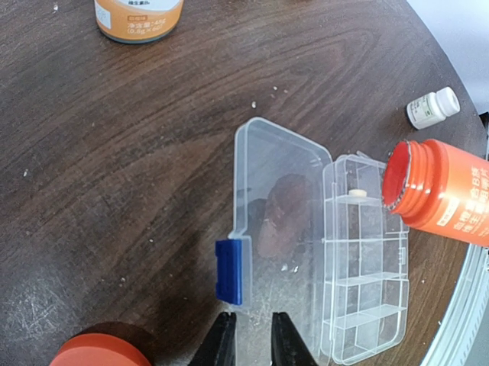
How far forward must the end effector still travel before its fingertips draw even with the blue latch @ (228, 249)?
Roughly 1.3 centimeters.

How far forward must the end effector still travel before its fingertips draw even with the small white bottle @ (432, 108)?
Roughly 14.1 centimeters.

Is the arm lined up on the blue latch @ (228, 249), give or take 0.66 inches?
no

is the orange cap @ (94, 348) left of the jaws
yes

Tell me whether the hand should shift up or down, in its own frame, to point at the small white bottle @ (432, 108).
Up.

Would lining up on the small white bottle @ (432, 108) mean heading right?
yes

